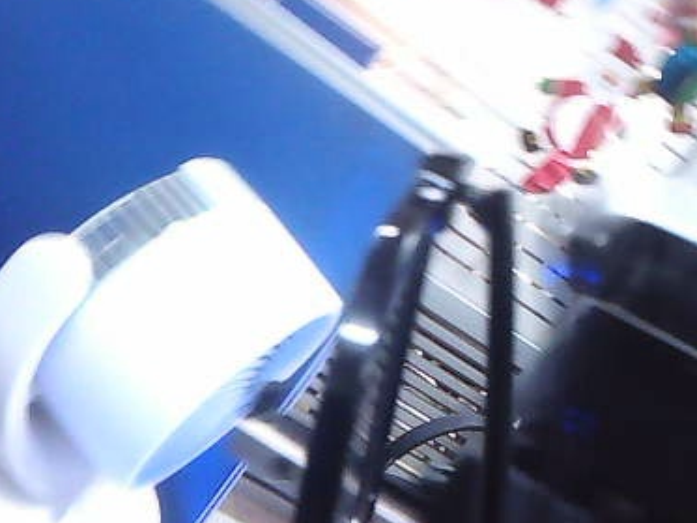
Q: depth of the surface at [533, 109]
Use meters.
A: The range from the camera to the surface at [533, 109] is 1.74 m.
Q: What distance separates the surface at [533, 109] from the surface at [370, 4], in meters?
A: In the real scene, the surface at [533, 109] and the surface at [370, 4] are separated by 0.40 m, point to point.
Q: So how far is the surface at [86, 501] from the surface at [645, 116], in meters?
A: The estimated distance from the surface at [645, 116] to the surface at [86, 501] is 1.45 m.
Q: From where the camera stands, is the surface at [86, 501] or the surface at [606, 139] closer?
A: Checking the surface at [86, 501] against the surface at [606, 139], the one with less depth is the surface at [86, 501].
Q: How far from the camera would you say the surface at [645, 116] is, in meters?
A: The range from the camera to the surface at [645, 116] is 1.73 m.
Q: Compute the depth of the surface at [451, 101] in camera coordinates. Use meters.
A: From the lens, the surface at [451, 101] is about 1.75 m away.
Q: distance camera the surface at [370, 4]
Use meters.
A: The camera sees the surface at [370, 4] at a depth of 1.71 m.
Q: Looking at this photo, what's the depth of the surface at [544, 25], in meters?
A: Looking through the camera, the surface at [544, 25] is about 1.70 m away.
